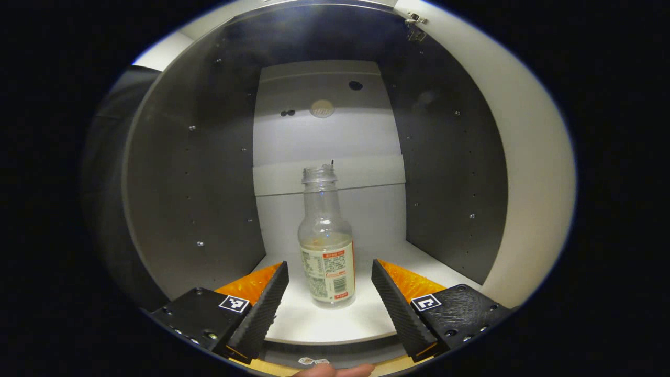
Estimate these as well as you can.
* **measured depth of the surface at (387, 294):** 3.9 in.
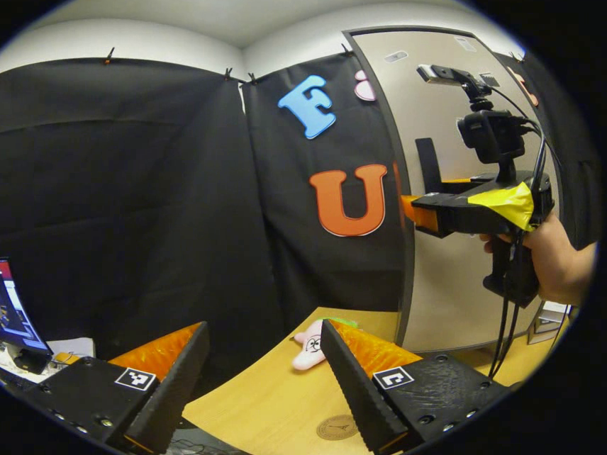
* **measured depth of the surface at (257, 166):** 39.5 in.
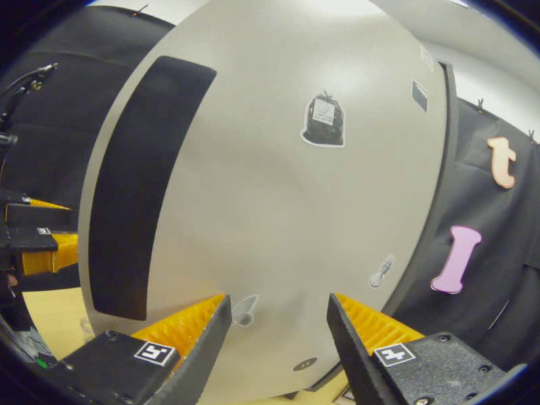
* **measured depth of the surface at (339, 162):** 6.1 in.
